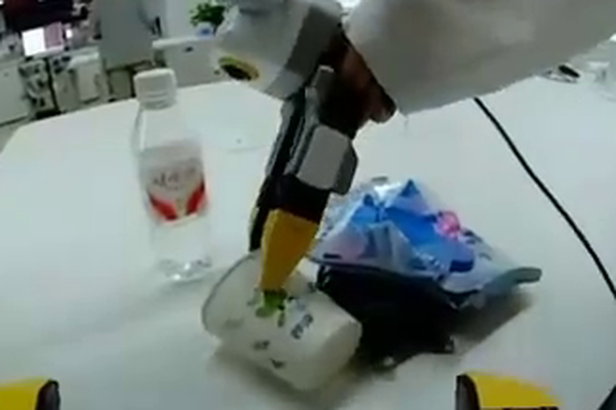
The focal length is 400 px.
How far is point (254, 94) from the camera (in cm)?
100.2
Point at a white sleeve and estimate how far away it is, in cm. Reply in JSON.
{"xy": [538, 8], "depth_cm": 16.6}
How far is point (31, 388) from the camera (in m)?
0.090
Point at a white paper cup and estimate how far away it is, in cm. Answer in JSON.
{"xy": [302, 342], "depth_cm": 22.0}
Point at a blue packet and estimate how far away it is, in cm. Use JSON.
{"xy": [386, 227], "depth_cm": 26.8}
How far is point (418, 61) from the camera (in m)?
0.214
